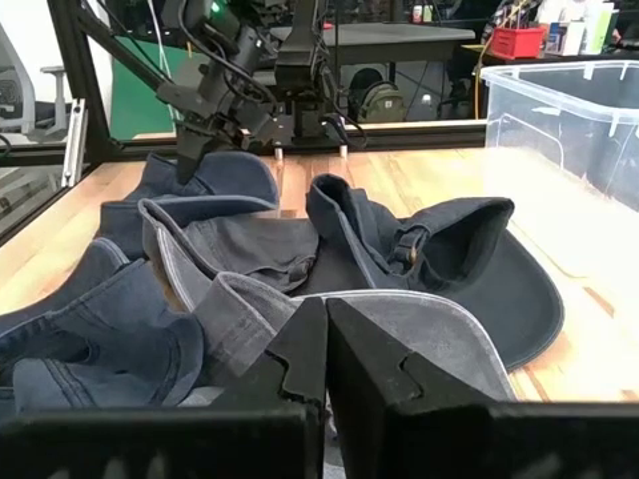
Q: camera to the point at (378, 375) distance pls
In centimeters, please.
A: 6.7
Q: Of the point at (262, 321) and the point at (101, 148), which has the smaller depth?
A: point at (262, 321)
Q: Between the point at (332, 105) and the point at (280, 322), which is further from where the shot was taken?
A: point at (332, 105)
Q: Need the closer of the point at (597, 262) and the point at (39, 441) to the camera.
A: point at (39, 441)
